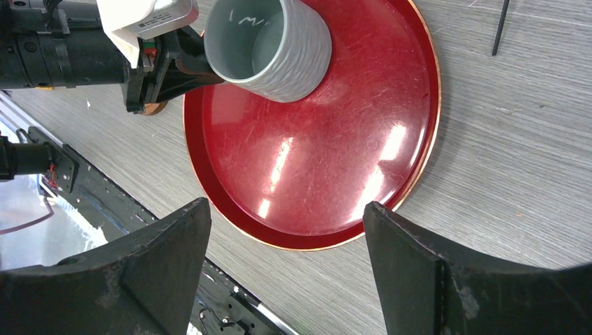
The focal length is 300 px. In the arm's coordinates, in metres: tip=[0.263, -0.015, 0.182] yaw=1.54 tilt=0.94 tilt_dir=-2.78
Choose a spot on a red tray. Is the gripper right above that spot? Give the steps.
Red tray: pixel (297, 160)
Going straight down, the gripper lands at: (368, 183)
Error right in the image ≈ -0.082 m
Error up in the image ≈ 0.023 m
Image right, in the arm's axes = (cos(yaw), sin(yaw)) = (cos(1.54), sin(1.54)) = (0.031, 1.000)
Image up, in the arm's axes = (-sin(yaw), cos(yaw)) = (-1.000, 0.031)
Move = error right · image right + error up · image up = -0.082 · (0.031, 1.000) + 0.023 · (-1.000, 0.031) = (-0.026, -0.081) m
New position = tip + move = (0.263, -0.015) + (-0.026, -0.081) = (0.237, -0.096) m
Distance to move = √((-0.026)² + (-0.081)²) = 0.085 m
Lined up (within 0.02 m)? 0.085 ≥ 0.02, so no
